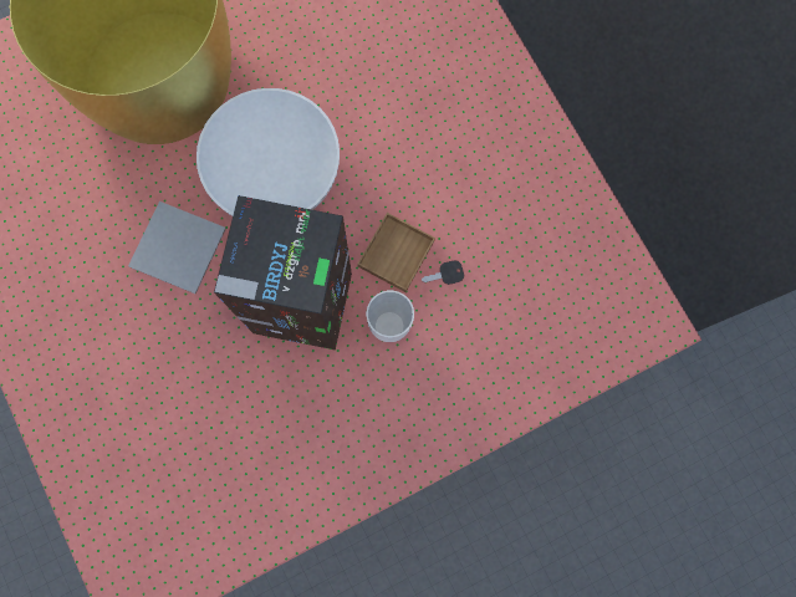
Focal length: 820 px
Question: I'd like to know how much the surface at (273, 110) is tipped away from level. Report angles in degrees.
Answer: about 62°

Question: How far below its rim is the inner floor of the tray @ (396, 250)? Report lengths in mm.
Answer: about 13 millimeters

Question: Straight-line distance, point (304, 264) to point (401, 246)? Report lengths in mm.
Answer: about 256 millimeters

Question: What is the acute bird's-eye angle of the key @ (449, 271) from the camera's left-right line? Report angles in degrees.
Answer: about 15°

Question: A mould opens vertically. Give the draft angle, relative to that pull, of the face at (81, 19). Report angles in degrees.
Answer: about 10°

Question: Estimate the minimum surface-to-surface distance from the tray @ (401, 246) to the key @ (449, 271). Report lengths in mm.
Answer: about 8 millimeters

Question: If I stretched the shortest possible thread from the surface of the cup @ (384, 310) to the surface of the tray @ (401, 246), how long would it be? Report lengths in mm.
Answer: about 24 millimeters

